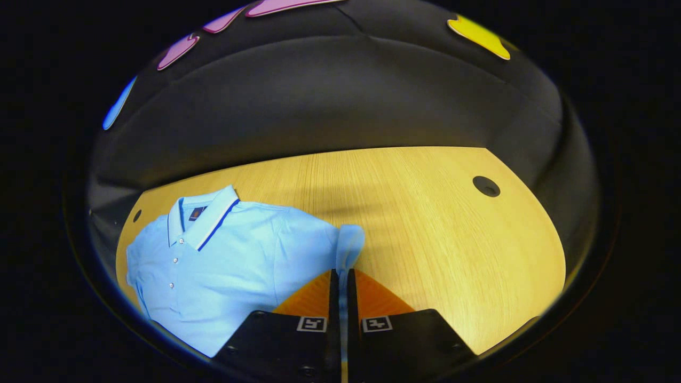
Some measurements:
**What is the Euclidean distance between the wooden table at (436, 229) and pixel (373, 224)?**
The vector from the wooden table at (436, 229) to pixel (373, 224) has a length of 7.5 centimeters.

**I'd like the distance from the camera to the wooden table at (436, 229).**
Looking through the camera, the wooden table at (436, 229) is about 16.8 centimeters away.

**What's the length of the vector from the light-blue polo shirt at (228, 266) to pixel (211, 188)?**
The distance from the light-blue polo shirt at (228, 266) to pixel (211, 188) is 19.6 centimeters.

